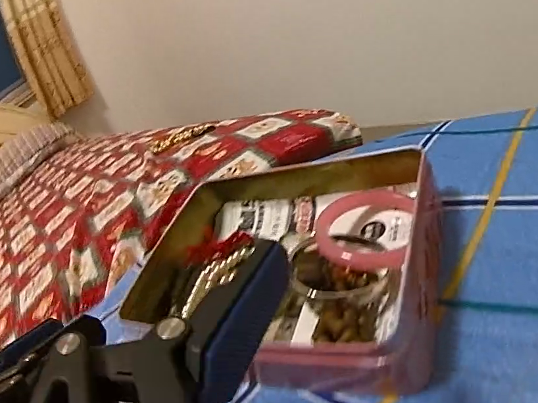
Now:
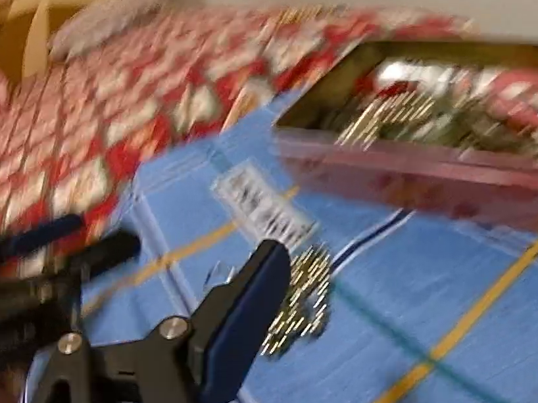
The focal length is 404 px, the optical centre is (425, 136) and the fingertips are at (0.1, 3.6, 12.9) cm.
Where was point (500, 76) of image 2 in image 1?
[330, 209]
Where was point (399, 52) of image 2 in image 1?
[236, 193]
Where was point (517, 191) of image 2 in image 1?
[337, 370]
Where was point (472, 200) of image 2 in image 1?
[300, 377]
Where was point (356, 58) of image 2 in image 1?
[196, 208]
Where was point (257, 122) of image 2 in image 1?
[119, 297]
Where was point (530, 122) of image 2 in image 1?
[360, 265]
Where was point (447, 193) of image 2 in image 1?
[274, 373]
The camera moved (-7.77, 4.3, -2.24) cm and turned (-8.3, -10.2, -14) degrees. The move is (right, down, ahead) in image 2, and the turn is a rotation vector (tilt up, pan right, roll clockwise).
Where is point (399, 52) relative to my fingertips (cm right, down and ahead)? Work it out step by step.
In image 1: (236, 193)
Lens distortion: too large to triangulate
Estimated depth ≈ 35.4 cm
Right of the camera = (x − centre x) × depth / focal length = (399 − 425) × 35.4 / 404 = -2.3 cm
Down from the camera = (y − centre y) × depth / focal length = (52 − 136) × 35.4 / 404 = -7.4 cm
Offset = (right, down, depth) − fingertips = (-2.3, -7.4, 35.4) − (0.1, 3.6, 12.9) = (-2.4, -11.0, 22.5) cm
Between the fingers? no
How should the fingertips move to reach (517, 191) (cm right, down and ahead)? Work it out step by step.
In image 1: (337, 370)
Lens distortion: too large to triangulate
Estimated depth ≈ 19.5 cm
Right of the camera = (x − centre x) × depth / focal length = (517 − 425) × 19.5 / 404 = 4.4 cm
Down from the camera = (y − centre y) × depth / focal length = (191 − 136) × 19.5 / 404 = 2.7 cm
Offset = (right, down, depth) − fingertips = (4.4, 2.7, 19.5) − (0.1, 3.6, 12.9) = (4.3, -0.9, 6.6) cm
Between the fingers? no
